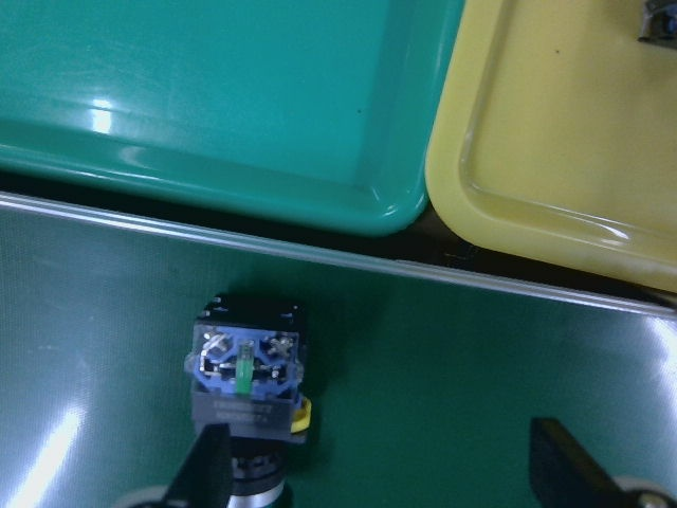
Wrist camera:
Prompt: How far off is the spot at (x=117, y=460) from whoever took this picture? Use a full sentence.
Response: From where the picture was taken, the spot at (x=117, y=460) is about 7.4 inches away.

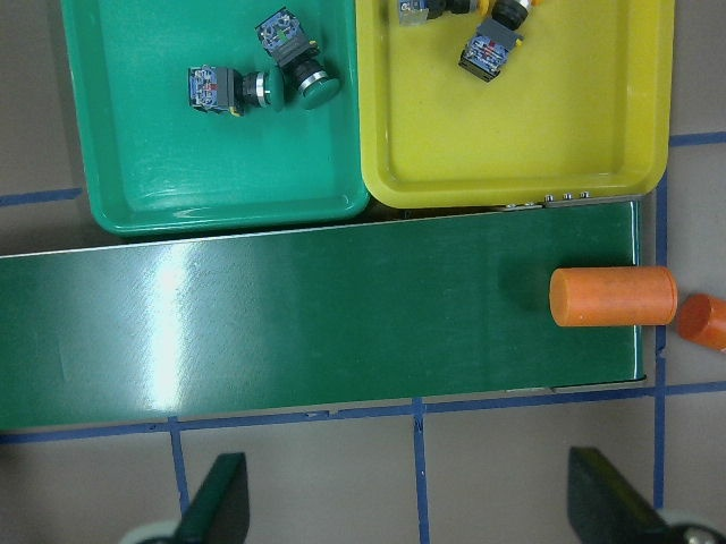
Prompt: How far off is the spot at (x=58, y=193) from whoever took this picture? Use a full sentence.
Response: From where the picture was taken, the spot at (x=58, y=193) is about 19.5 inches away.

